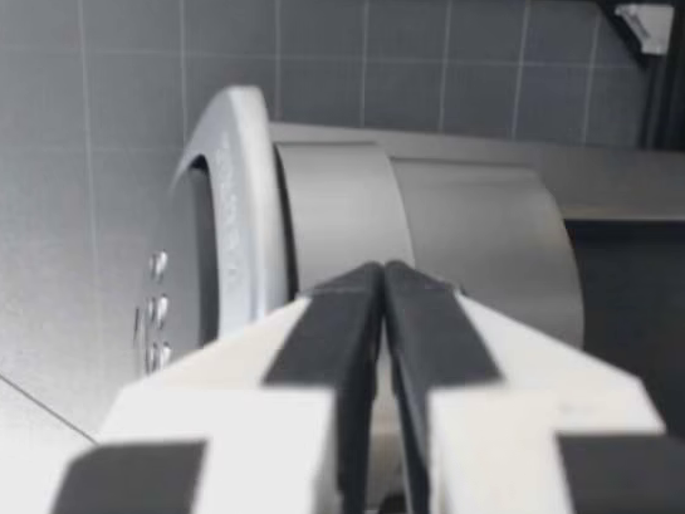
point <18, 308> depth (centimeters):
43.7
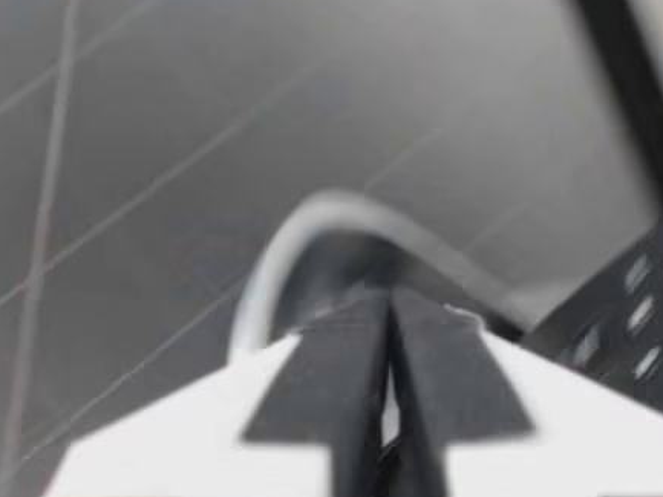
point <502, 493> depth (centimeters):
6.1
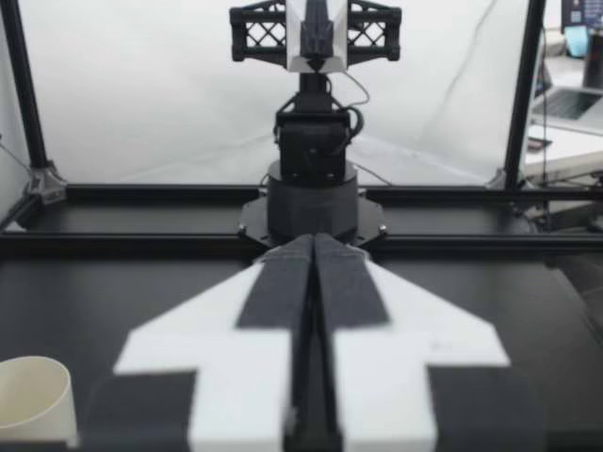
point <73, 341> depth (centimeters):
58.9
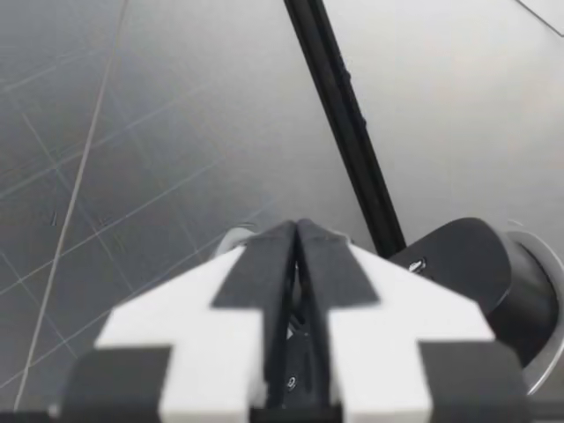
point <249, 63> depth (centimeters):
38.7
